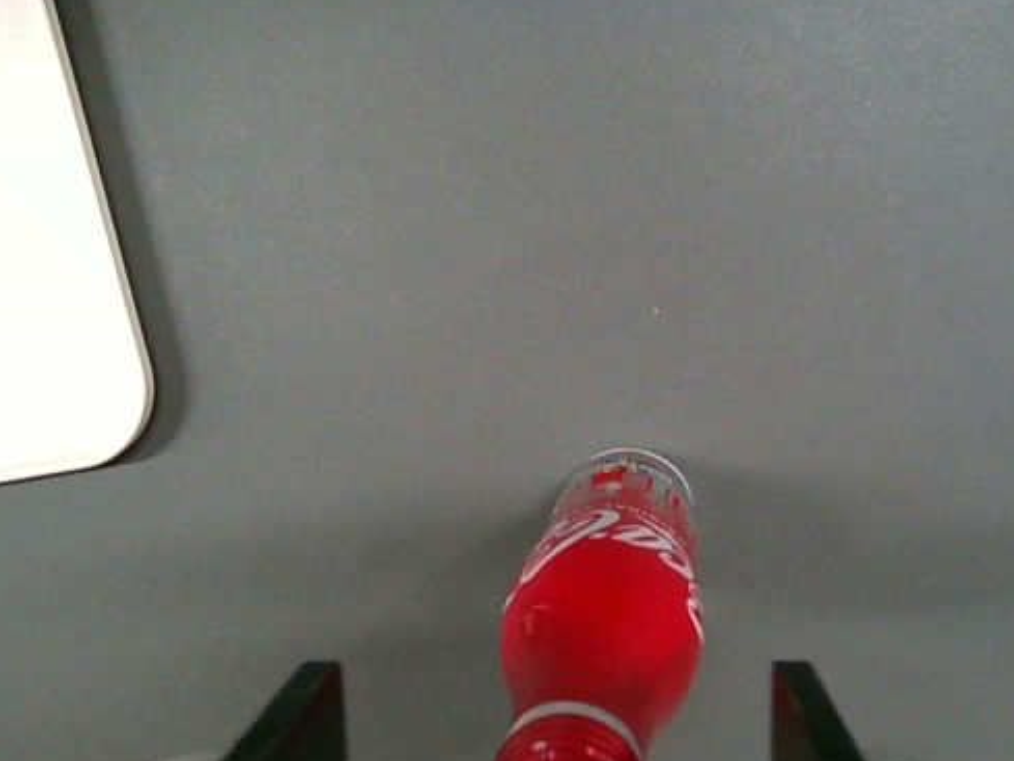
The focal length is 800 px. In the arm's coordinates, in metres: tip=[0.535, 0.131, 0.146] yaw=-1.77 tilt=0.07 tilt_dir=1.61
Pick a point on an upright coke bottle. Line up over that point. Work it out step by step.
Upright coke bottle: at (606, 668)
Spot straight below the gripper: (548, 682)
Gap right in the picture ≈ 0.011 m
Gap up in the picture ≈ -0.004 m
Picture right, in the arm's axes = (cos(yaw), sin(yaw)) = (cos(-1.77), sin(-1.77)) = (-0.198, -0.980)
Picture up, in the arm's axes = (-sin(yaw), cos(yaw)) = (0.980, -0.198)
Move = gap right × picture right + gap up × picture up = 0.011 × (-0.198, -0.980) + (-0.004) × (0.980, -0.198) = (-0.006, -0.010) m
Target = tip + move = (0.535, 0.131) + (-0.006, -0.010) = (0.529, 0.121) m
Length of the move = √((-0.006)² + (-0.010)²) = 0.012 m
Lined up already (within 0.02 m)? 0.012 < 0.02, so yes
